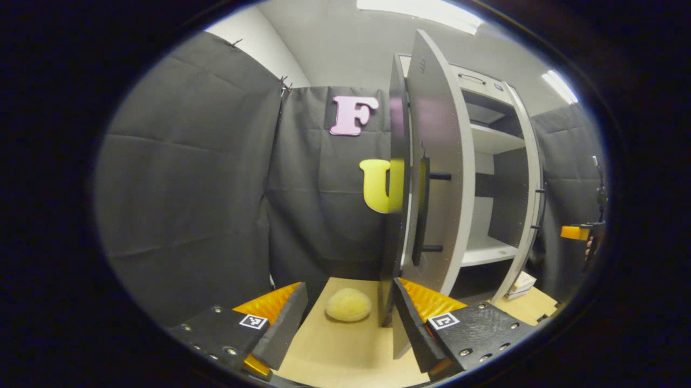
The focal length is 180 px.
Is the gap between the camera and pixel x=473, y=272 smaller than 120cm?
Yep
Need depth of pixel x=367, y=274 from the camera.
The camera is 91.7cm from pixel x=367, y=274.
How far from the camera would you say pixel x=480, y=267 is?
Its depth is about 61.5cm.
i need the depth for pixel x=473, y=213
62.6cm or so.
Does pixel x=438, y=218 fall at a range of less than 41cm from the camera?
Yep
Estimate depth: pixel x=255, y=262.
Depth: 73.1cm.
